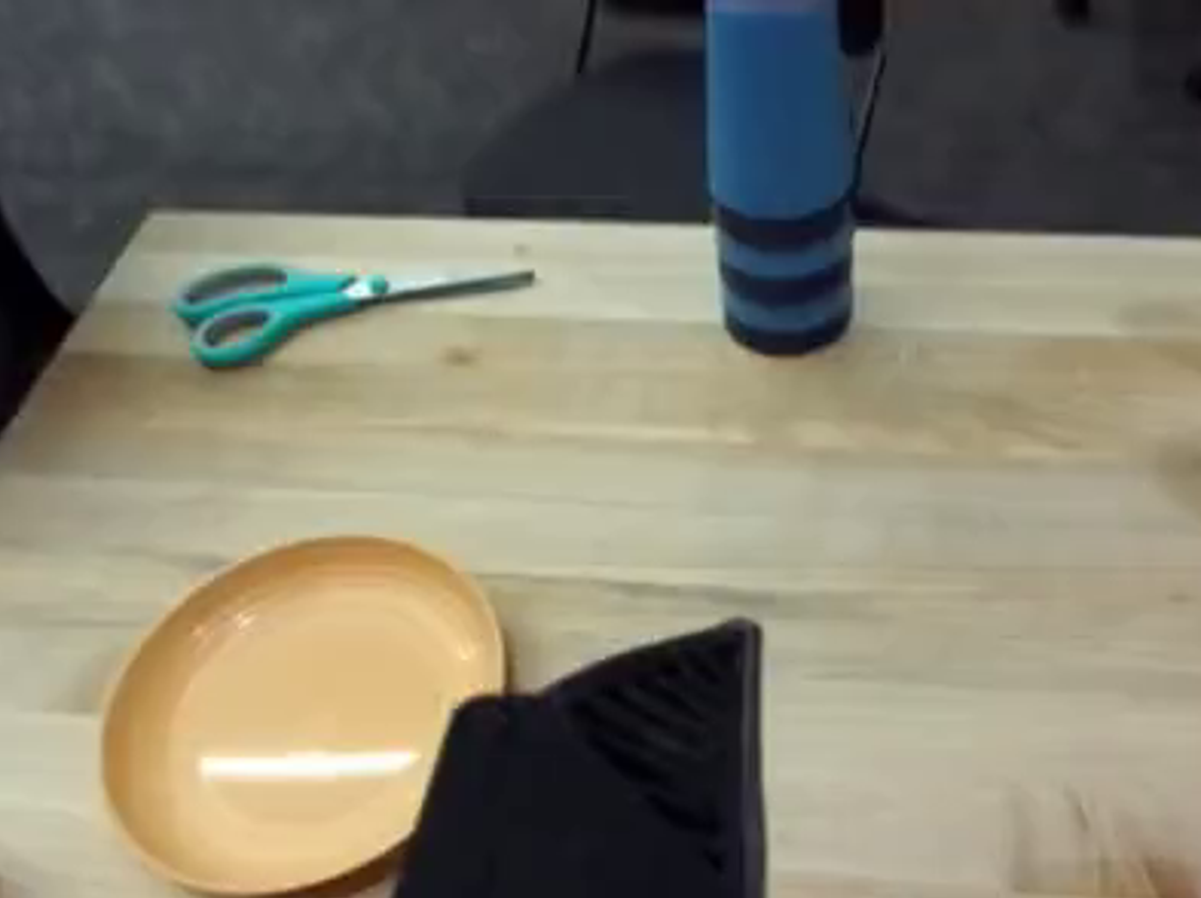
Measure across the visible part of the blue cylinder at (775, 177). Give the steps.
Physical span ≈ 7.4 cm
Opposite edges: (707, 177), (854, 177)
Span in the image = 854 − 707 = 147 px
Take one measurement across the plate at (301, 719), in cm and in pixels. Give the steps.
Physical span ≈ 17.9 cm
Opposite edges: (181, 884), (399, 541)
Span in the image = √((399 − 181)² + (884 − 541)²) = 406 px
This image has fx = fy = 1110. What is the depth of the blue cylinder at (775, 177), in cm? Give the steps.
Distance from the camera = focal length × physical span ÷ span in the image = 1110 × 7.4 ÷ 147 = 55.9 cm
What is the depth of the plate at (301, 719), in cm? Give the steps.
Distance from the camera = focal length × physical span ÷ span in the image = 1110 × 17.9 ÷ 406 = 48.9 cm
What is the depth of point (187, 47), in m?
2.544
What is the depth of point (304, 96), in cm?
239.4
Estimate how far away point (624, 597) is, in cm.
54.6
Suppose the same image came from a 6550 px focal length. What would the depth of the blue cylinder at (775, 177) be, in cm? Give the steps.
Distance from the camera = focal length × physical span ÷ span in the image = 6550 × 7.4 ÷ 147 = 329.7 cm
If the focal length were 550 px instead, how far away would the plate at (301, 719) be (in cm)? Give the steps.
Distance from the camera = focal length × physical span ÷ span in the image = 550 × 17.9 ÷ 406 = 24.2 cm
